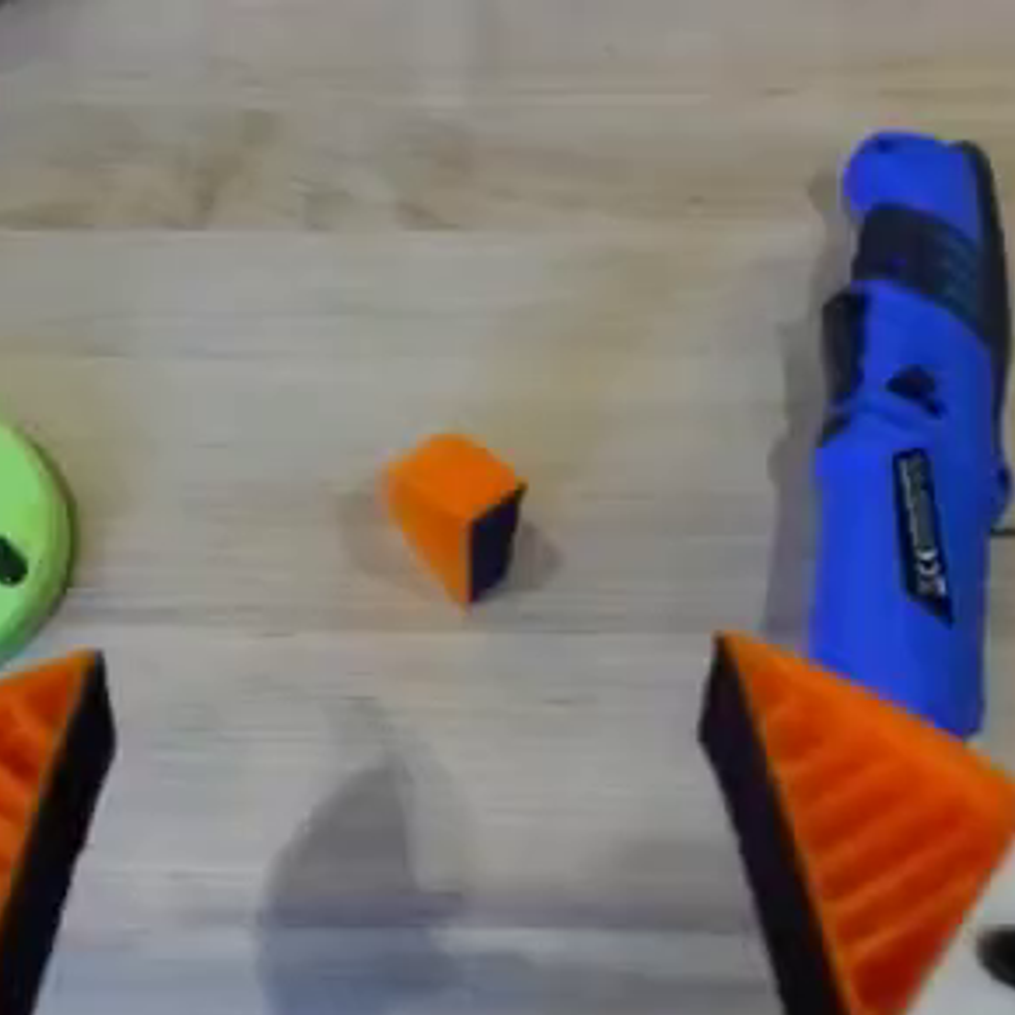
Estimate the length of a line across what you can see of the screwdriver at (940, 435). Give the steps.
Actual size ≈ 5.0 cm
Opposite edges: (825, 429), (1003, 439)
Size in the image = √((1003 − 825)² + (439 − 429)²) = 178 px
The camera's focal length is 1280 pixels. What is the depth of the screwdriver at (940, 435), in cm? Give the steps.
Distance = focal length × actual size ÷ size in the image = 1280 × 5.0 ÷ 178 = 36.0 cm
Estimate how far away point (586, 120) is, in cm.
43.4
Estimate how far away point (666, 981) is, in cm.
37.2
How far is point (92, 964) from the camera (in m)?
0.379
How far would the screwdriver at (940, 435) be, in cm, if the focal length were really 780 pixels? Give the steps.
Distance = focal length × actual size ÷ size in the image = 780 × 5.0 ÷ 178 = 21.9 cm
